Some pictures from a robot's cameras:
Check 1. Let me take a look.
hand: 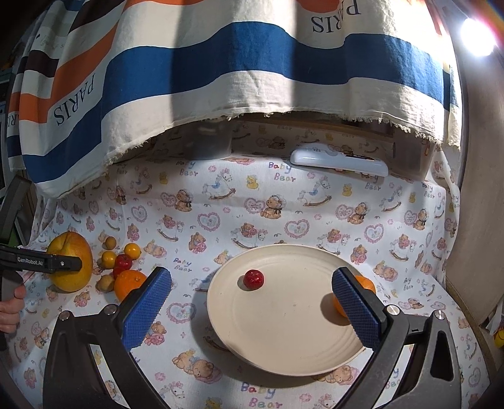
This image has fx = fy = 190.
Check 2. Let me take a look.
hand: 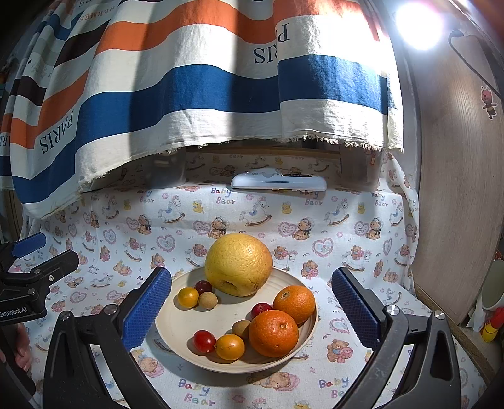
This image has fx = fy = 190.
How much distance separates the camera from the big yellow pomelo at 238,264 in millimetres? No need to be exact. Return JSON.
{"estimate_mm": 222}

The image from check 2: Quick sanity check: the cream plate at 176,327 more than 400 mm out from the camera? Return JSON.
{"estimate": false}

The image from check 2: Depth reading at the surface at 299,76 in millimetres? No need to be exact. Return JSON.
{"estimate_mm": 195}

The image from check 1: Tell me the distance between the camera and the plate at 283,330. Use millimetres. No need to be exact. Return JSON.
{"estimate_mm": 175}

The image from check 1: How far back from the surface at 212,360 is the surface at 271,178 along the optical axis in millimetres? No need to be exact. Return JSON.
{"estimate_mm": 109}

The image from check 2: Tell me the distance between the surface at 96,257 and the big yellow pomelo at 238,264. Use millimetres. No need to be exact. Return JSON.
{"estimate_mm": 326}

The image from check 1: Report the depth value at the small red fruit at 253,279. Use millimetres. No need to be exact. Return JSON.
{"estimate_mm": 227}

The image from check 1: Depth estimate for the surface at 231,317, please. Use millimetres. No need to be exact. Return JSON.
{"estimate_mm": 187}

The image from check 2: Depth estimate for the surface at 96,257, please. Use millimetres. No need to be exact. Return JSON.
{"estimate_mm": 302}

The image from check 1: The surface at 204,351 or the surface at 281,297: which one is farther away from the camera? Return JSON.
{"estimate": "surface at 281,297"}

